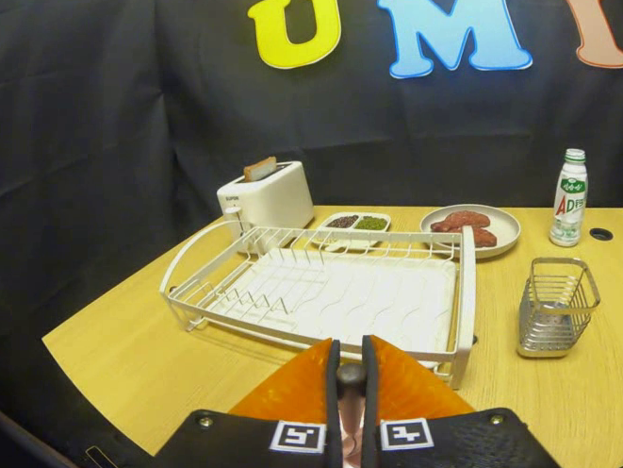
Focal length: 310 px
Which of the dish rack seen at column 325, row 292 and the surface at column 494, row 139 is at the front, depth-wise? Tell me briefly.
The dish rack seen at column 325, row 292, I think.

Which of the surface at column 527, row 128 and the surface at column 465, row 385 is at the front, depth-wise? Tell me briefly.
The surface at column 465, row 385, I think.

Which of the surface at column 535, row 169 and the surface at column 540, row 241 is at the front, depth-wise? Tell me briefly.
The surface at column 540, row 241, I think.

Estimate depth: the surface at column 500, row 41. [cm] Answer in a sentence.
I'd estimate 45.8 cm.

